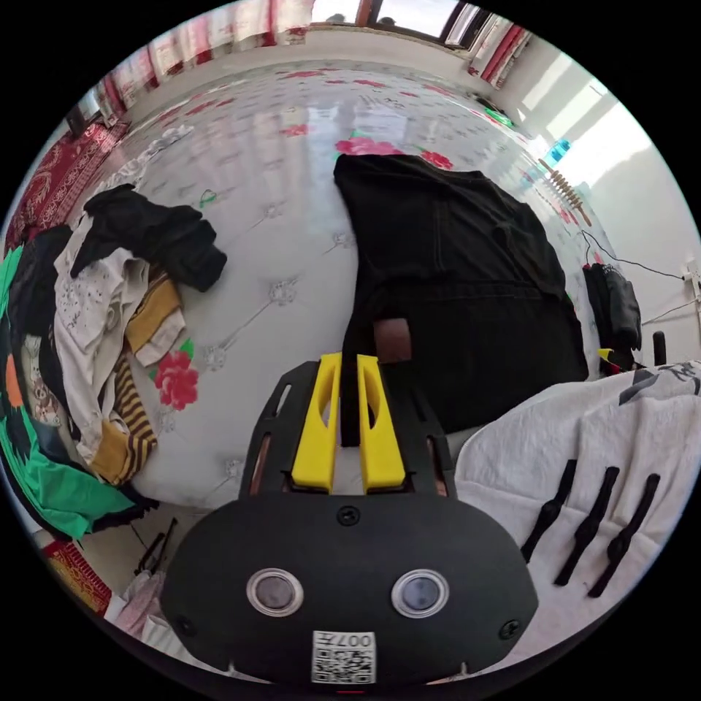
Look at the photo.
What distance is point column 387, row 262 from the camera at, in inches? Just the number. 9.3
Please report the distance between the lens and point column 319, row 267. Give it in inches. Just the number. 9.0
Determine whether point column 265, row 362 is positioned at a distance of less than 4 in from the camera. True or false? false
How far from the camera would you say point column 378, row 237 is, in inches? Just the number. 9.4
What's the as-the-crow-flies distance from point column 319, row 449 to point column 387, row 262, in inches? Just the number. 9.2
